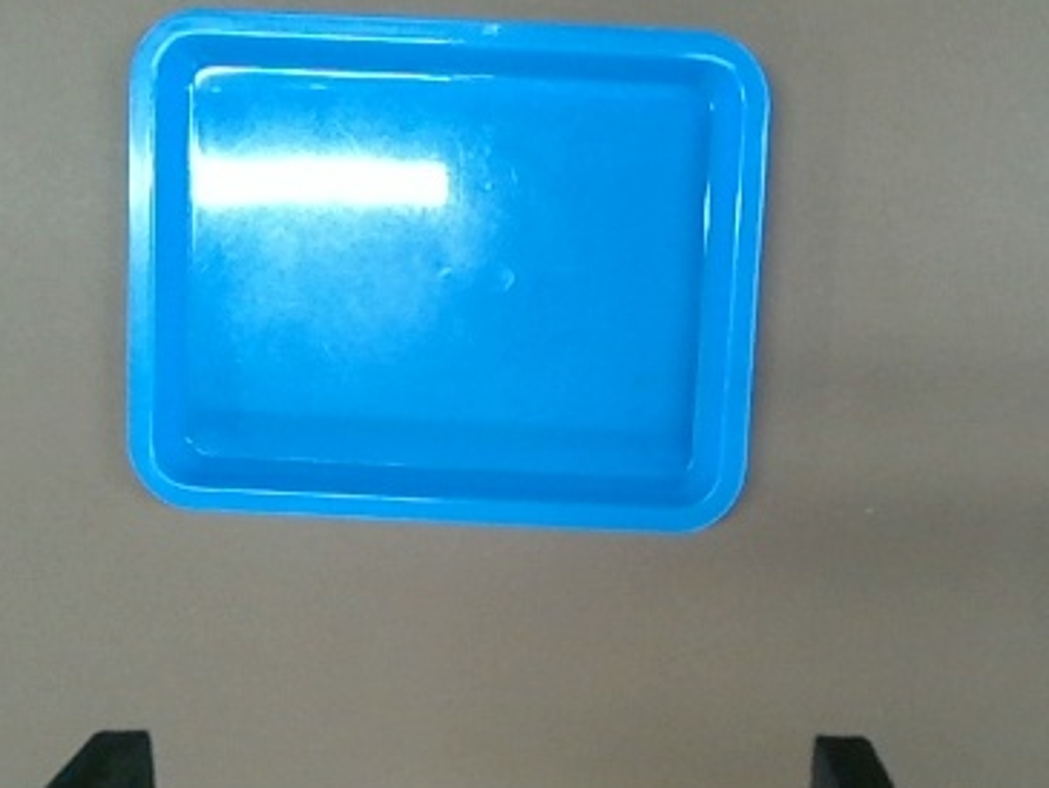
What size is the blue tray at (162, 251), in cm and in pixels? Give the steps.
Real span ≈ 33.4 cm
Edges: (131, 256), (757, 285)
Span in pixels = √((757 - 131)² + (285 - 256)²) = 627 px
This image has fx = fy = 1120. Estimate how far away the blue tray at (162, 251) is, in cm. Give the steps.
Depth = focal length · real span / span in pixels = 1120 · 33.4 / 627 = 59.7 cm
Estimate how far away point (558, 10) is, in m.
0.599
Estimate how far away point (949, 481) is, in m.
0.629
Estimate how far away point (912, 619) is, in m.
0.638
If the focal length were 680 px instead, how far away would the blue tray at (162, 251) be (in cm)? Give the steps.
Depth = focal length · real span / span in pixels = 680 · 33.4 / 627 = 36.2 cm
